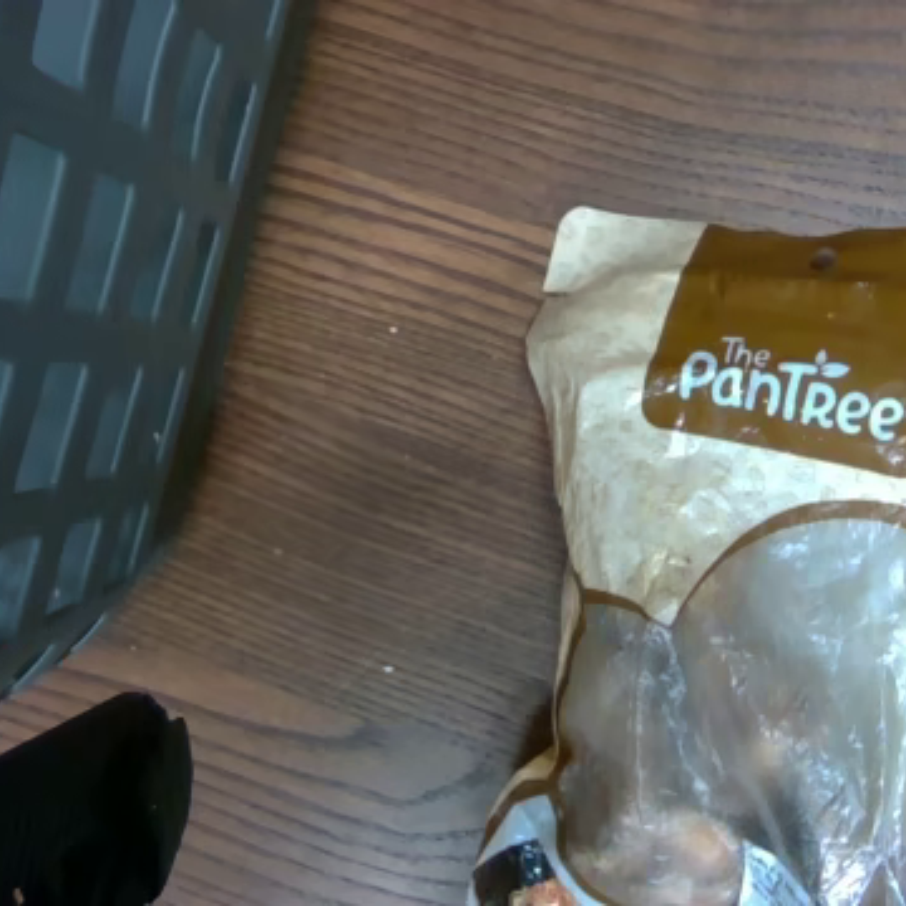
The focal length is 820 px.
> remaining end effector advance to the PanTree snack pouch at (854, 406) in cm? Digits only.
10.7
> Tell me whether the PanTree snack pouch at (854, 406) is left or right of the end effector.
right
